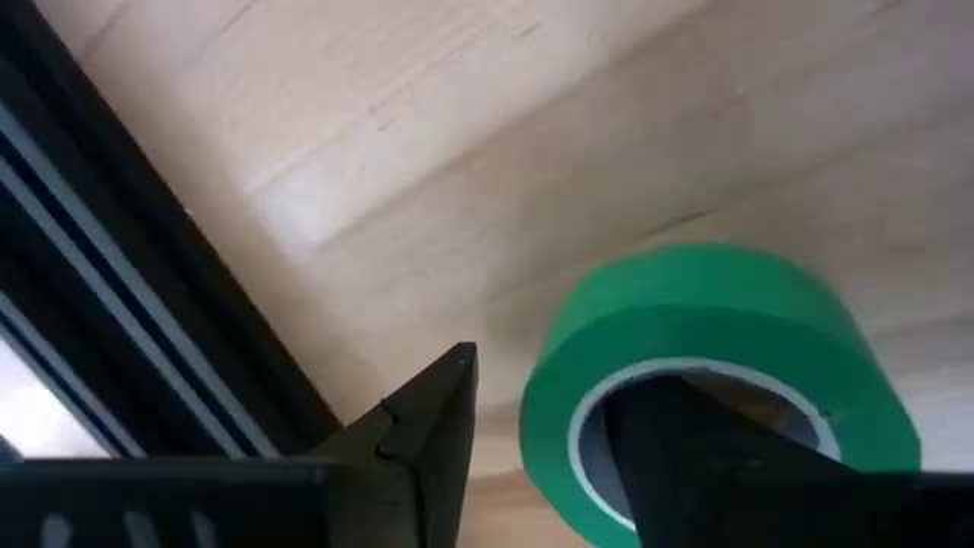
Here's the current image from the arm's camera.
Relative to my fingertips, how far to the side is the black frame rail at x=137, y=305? 0.10 meters left, approximately.
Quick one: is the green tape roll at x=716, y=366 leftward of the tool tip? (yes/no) no
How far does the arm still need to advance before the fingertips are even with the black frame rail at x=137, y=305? It's 0.02 meters.
